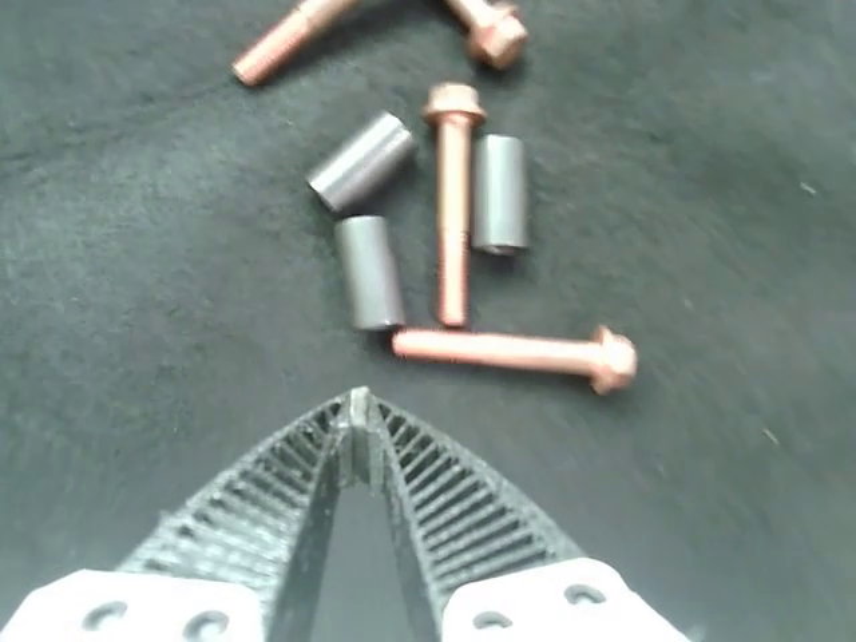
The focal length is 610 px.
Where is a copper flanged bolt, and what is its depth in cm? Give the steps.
Pixel: (516, 351)
Edge pixels: (434, 360), (637, 360)
Span in the image = 637 - 434 = 203 px
Physical span: about 6.3 cm
Depth = focal length * physical span / span in the image = 610 * 6.3 / 203 = 18.9 cm
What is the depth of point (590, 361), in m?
0.19
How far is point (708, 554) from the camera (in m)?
0.20
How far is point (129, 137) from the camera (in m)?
0.20
